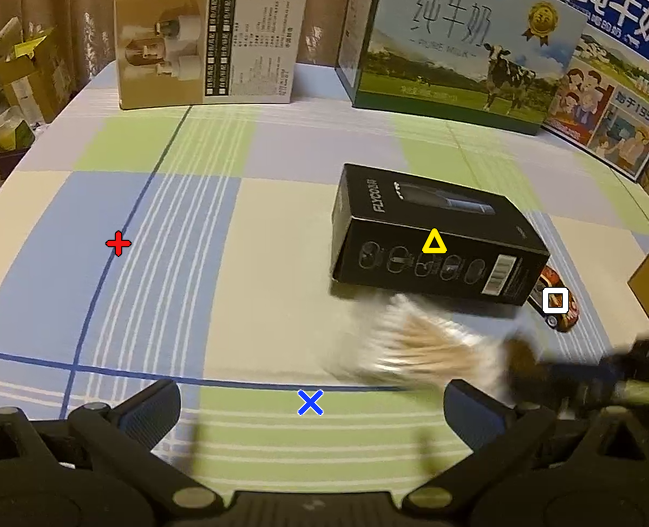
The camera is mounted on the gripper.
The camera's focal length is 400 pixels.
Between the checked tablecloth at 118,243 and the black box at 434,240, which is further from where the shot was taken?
checked tablecloth
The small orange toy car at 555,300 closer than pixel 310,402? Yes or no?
no
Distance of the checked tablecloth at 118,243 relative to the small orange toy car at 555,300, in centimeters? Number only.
30.1
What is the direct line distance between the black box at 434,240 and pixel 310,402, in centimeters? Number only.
10.6
